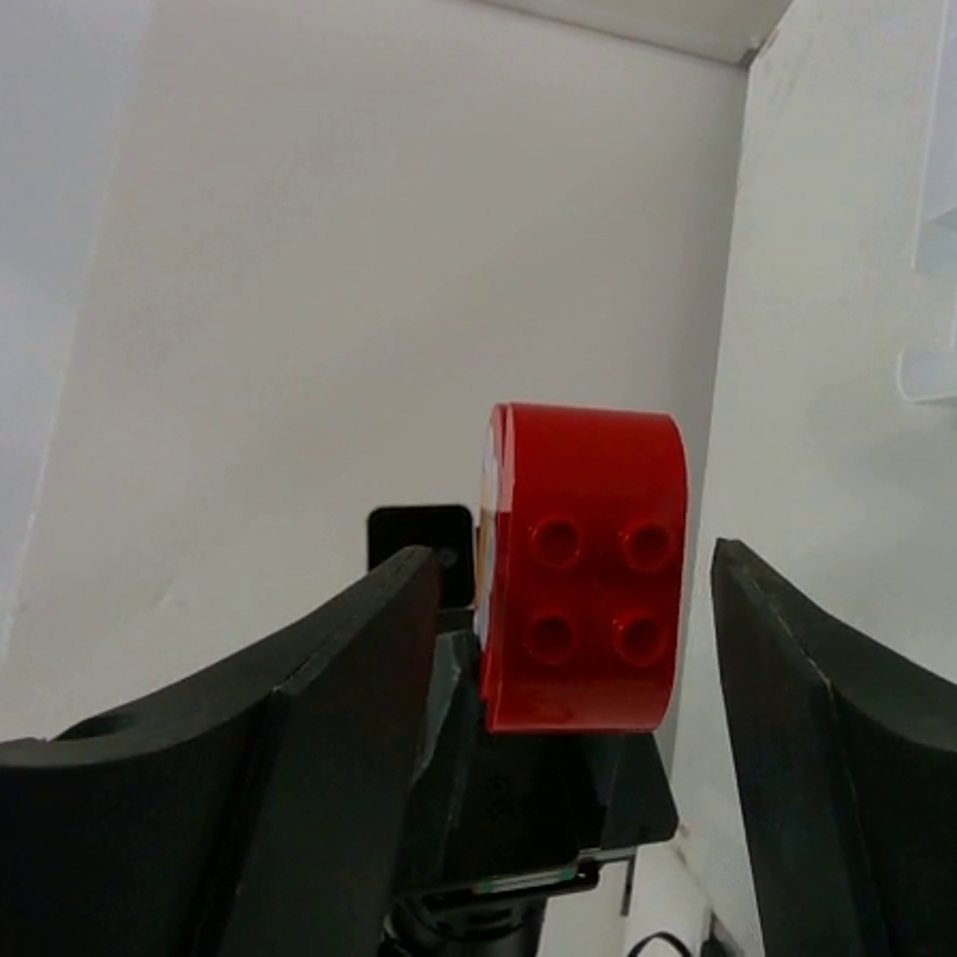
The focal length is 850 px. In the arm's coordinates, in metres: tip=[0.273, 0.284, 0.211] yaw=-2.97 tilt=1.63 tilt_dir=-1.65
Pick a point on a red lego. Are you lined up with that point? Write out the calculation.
Red lego: at (584, 485)
Where the gripper would land if it went straight down: (574, 559)
Gap right in the image ~ 0.010 m
Gap up in the image ~ 0.009 m
Image right, in the arm's axes = (cos(yaw), sin(yaw)) = (cos(-2.97), sin(-2.97)) = (-0.985, -0.171)
Image up, in the arm's axes = (-sin(yaw), cos(yaw)) = (0.171, -0.985)
Move = gap right * image right + gap up * image up = 0.010 * (-0.985, -0.171) + 0.009 * (0.171, -0.985) = (-0.008, -0.011) m
Goal = tip + move = (0.273, 0.284) + (-0.008, -0.011) = (0.265, 0.273) m
Distance to move = sqrt((-0.008)**2 + (-0.011)**2) = 0.014 m
Lined up (within 0.02 m)? 0.014 < 0.02, so yes
